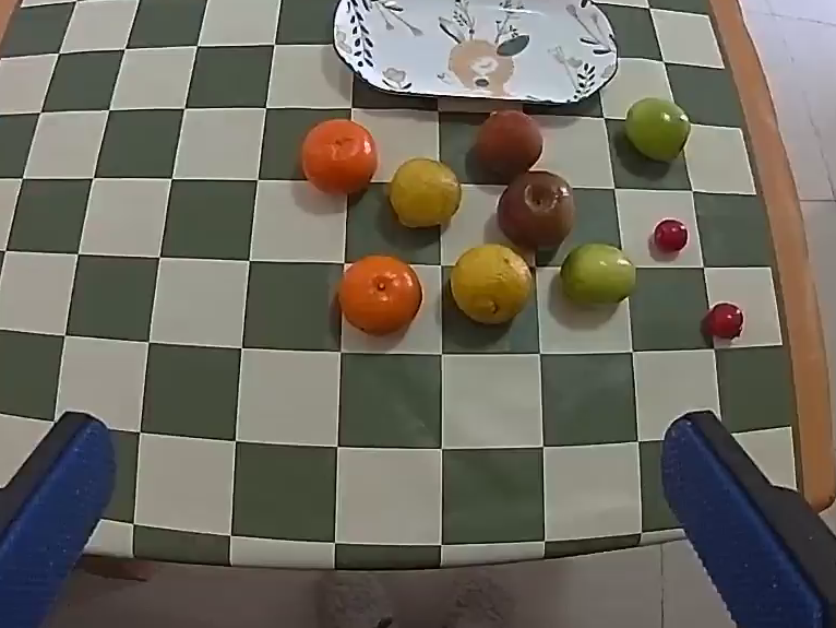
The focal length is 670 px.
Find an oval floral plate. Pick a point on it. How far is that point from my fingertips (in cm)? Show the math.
Where the fingertips would meet: at (384, 395), depth ≈ 13.1 cm
Oval floral plate: at (420, 33), depth ≈ 62.9 cm
Ahead = object depth - fingertip depth = 62.9 - 13.1 = 49.8 cm
Right of the fingertips ≈ 3.4 cm
Down from the fingertips ≈ -21.5 cm
Straight-line distance = √(ahead² + right² + down²) = √(49.8² + 3.4² + (-21.5)²) = 54.3 cm
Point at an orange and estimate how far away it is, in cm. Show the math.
Position in the image: (378, 295)
Opposite edges: (338, 295), (421, 295)
Span in the image = 421 - 338 = 83 px
True span ≈ 6.2 cm
Depth = focal length × true span / span in the image = 670 × 6.2 / 83 = 50.0 cm
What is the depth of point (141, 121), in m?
0.595
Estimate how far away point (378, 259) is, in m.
0.505
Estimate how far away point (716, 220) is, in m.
0.561
